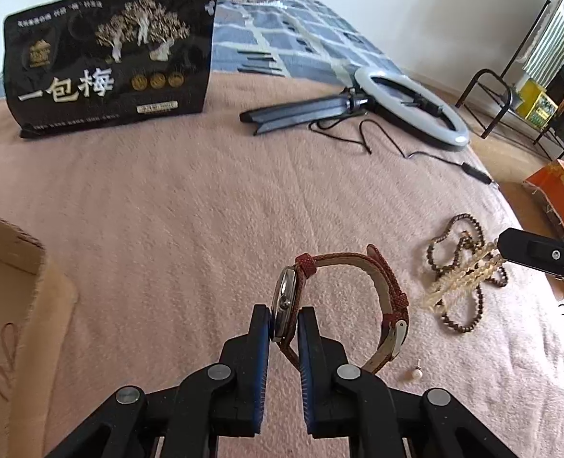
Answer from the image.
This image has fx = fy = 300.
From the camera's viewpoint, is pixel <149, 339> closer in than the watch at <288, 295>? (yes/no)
No
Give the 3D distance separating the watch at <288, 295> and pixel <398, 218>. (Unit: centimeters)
The segment joining the watch at <288, 295> and pixel <398, 218> has a length of 22.7 centimeters.
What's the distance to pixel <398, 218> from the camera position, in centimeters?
The distance between the lens and pixel <398, 218> is 30.4 centimeters.
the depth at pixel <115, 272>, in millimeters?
Pixel <115, 272> has a depth from the camera of 193 millimeters.
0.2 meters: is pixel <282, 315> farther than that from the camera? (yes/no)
No
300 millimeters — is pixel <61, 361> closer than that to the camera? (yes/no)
Yes
